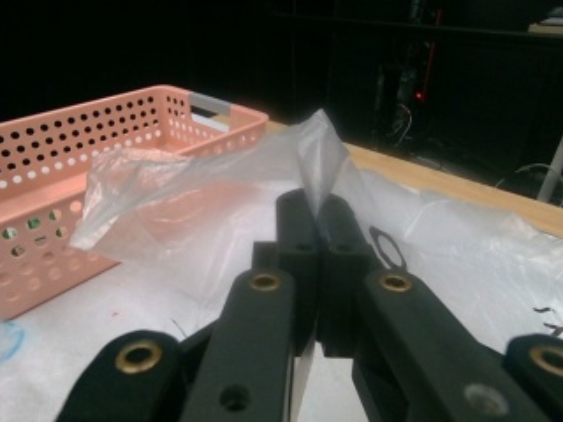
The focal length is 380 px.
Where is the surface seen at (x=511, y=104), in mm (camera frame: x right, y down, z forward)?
(925, -429, 1540)

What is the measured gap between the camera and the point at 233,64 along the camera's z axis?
1.519 m

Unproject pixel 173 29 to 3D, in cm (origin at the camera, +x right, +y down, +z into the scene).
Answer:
(-37.2, -62.6, 130.5)

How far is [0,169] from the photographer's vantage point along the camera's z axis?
1.332 feet

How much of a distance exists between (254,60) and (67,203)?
4.377 feet

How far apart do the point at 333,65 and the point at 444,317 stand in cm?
141.5

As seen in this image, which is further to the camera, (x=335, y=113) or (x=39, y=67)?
(x=335, y=113)

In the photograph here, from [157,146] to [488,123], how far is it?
1.565 meters

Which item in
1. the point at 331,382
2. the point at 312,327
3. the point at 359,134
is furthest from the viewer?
the point at 359,134

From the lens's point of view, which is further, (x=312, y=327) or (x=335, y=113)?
(x=335, y=113)

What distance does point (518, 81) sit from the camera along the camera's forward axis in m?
1.491

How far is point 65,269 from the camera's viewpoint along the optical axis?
0.292m

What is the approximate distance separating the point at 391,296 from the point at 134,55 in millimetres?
1359

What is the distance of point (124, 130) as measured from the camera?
0.501m

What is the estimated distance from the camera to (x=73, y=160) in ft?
1.500

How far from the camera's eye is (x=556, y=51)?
0.842m

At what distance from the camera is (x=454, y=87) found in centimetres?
174.7

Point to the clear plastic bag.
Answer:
[196, 197]
